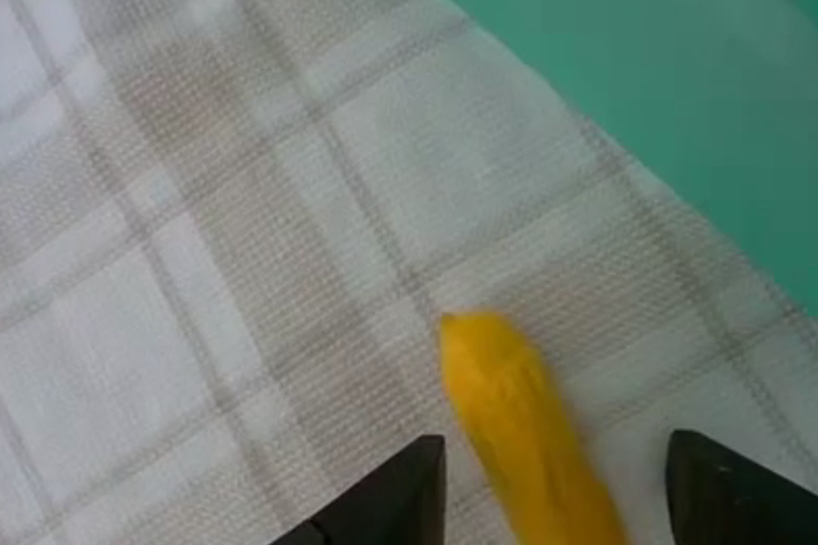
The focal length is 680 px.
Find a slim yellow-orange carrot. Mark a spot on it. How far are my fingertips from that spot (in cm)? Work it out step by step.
Where the fingertips would meet: at (543, 465), depth ≈ 11.0 cm
Slim yellow-orange carrot: at (508, 406), depth ≈ 10.3 cm
Ahead = object depth - fingertip depth = 10.3 - 11.0 = -0.7 cm
Right of the fingertips ≈ -0.6 cm
Down from the fingertips ≈ -1.0 cm
Straight-line distance = √(ahead² + right² + down²) = √((-0.7)² + (-0.6)² + (-1.0)²) = 1.4 cm
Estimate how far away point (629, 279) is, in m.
0.111
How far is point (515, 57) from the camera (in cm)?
11.5
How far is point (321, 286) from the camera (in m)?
0.115
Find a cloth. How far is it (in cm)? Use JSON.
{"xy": [175, 175], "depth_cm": 12.0}
